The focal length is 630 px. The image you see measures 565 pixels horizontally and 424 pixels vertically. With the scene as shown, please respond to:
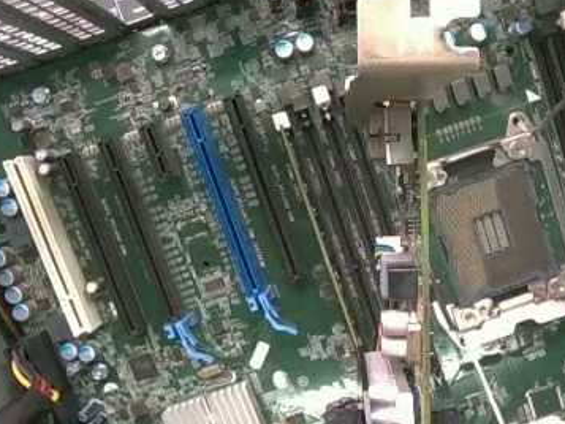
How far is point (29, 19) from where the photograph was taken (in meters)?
0.246

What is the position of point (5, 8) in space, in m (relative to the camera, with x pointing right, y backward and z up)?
(-0.094, -0.229, 0.070)

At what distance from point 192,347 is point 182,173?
0.082 meters

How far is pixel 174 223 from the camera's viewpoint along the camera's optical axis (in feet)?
1.001

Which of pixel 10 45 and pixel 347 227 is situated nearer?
pixel 10 45

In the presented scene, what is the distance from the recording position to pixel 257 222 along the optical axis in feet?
0.986

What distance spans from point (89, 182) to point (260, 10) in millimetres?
113

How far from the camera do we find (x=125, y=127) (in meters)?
0.304

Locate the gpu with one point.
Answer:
(391, 385)

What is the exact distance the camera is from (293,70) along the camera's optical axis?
29.5cm

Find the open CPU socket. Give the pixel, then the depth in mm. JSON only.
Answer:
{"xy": [492, 236], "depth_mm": 292}

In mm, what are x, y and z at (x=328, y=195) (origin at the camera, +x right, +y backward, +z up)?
(22, -295, 8)

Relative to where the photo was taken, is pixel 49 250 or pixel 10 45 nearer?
pixel 10 45

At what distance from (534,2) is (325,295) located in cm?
16.9

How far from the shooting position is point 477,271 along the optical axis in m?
0.293

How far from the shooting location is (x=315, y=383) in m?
0.306

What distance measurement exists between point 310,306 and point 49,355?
0.126 meters

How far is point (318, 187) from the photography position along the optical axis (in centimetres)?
29.5
